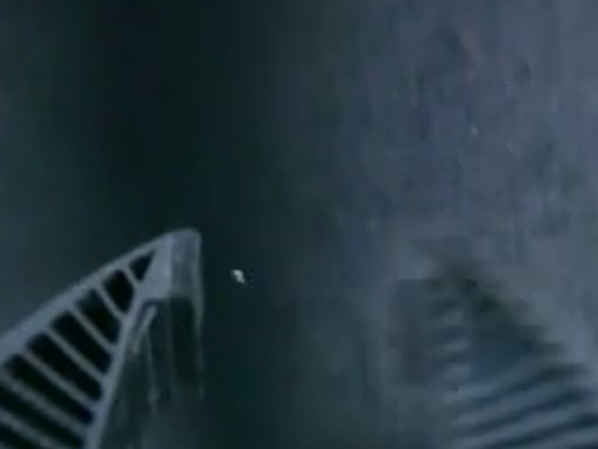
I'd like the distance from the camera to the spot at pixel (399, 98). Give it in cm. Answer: 32.3 centimeters
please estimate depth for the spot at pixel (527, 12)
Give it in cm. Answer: 33.7 centimeters
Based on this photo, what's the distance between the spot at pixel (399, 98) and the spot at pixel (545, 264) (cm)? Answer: 7.0 centimeters
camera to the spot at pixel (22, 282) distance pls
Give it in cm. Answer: 28.7 centimeters
